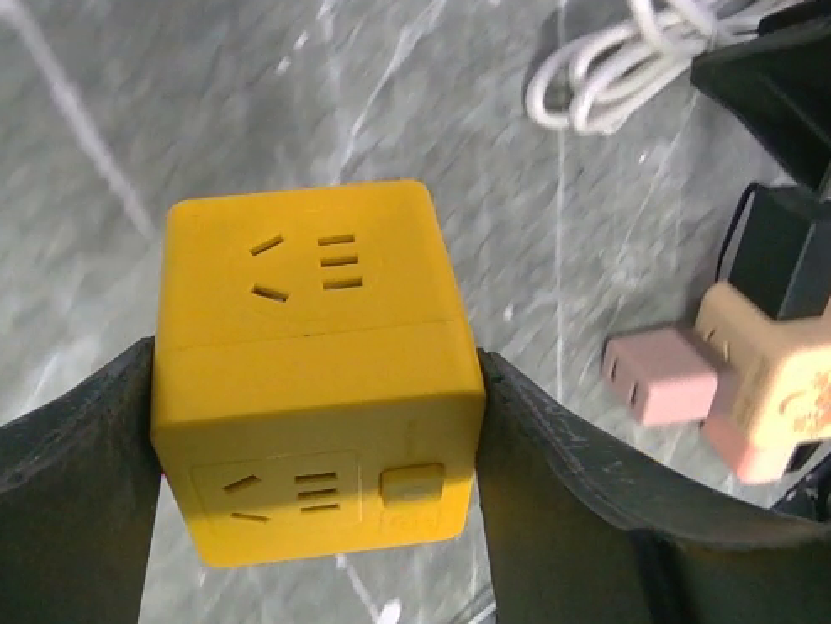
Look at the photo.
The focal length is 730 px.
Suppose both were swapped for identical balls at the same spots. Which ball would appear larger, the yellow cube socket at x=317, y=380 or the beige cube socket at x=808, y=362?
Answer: the yellow cube socket
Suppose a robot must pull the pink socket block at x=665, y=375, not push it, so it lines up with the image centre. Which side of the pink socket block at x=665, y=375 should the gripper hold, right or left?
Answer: left
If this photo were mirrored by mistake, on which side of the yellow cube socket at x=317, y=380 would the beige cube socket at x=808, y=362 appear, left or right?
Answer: left
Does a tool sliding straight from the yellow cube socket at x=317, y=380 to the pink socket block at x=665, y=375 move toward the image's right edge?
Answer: yes
